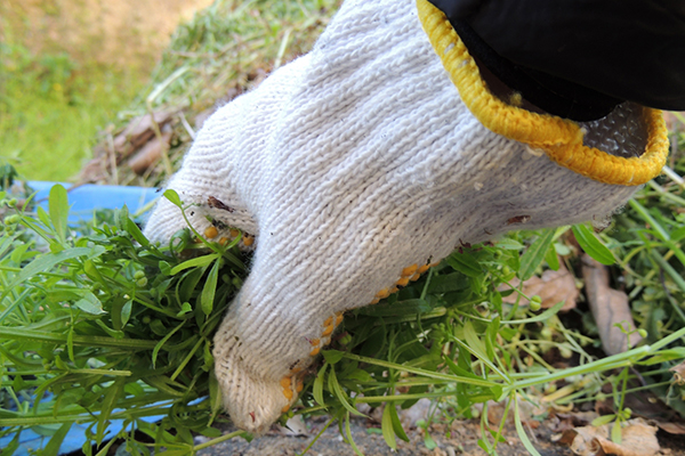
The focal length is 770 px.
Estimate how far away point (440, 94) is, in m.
0.282
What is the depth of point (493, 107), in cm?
26.2
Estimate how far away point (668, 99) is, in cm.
25.6
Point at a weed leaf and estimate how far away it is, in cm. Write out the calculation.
Position in the image: (58, 211)
Opposite edges: (57, 184), (62, 244)
Span in the image = √((62 − 57)² + (244 − 184)²) = 60 px
Actual span ≈ 2.6 cm
Distance = focal length × actual span / span in the image = 770 × 2.6 / 60 = 33.4 cm
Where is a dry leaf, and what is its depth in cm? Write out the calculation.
Position in the image: (607, 308)
Opposite edges: (586, 254), (623, 351)
Span in the image = √((623 − 586)² + (351 − 254)²) = 104 px
Actual span ≈ 6.4 cm
Distance = focal length × actual span / span in the image = 770 × 6.4 / 104 = 47.4 cm
